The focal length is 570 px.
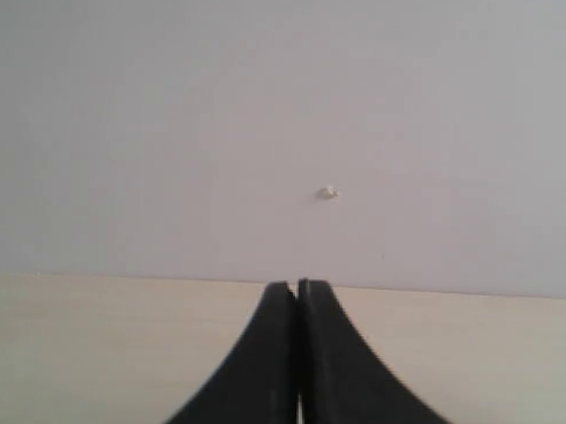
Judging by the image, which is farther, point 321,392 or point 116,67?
point 116,67

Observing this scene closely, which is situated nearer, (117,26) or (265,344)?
(265,344)

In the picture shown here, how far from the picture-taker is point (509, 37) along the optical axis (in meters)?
0.62

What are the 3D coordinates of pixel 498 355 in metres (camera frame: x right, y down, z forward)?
(0.231, 0.153, 0.626)

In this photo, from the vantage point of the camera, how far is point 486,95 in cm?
64.6

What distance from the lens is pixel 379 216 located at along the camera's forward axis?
2.291ft

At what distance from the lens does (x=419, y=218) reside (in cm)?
70.4

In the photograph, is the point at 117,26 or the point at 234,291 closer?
the point at 117,26

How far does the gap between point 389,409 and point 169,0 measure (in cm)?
57.1

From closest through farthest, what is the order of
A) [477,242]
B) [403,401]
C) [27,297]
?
[403,401] → [27,297] → [477,242]

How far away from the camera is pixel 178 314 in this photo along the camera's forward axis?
0.64 metres

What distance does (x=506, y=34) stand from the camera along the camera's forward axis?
0.62 meters

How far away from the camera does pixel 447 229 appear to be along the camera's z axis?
71.4 cm

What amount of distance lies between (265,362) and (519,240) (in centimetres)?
71.2

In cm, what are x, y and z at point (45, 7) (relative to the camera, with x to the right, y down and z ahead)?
(-23.9, -20.6, 56.8)

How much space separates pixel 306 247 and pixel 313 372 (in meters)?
0.62

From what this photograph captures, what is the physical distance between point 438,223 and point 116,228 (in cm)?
38.9

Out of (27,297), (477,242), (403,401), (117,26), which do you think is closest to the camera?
(403,401)

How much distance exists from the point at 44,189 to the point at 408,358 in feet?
1.43

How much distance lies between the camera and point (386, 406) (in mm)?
74

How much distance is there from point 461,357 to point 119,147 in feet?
1.42

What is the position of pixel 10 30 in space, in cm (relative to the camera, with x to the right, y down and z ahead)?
(-27.6, -18.4, 57.5)

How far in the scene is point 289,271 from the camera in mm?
719
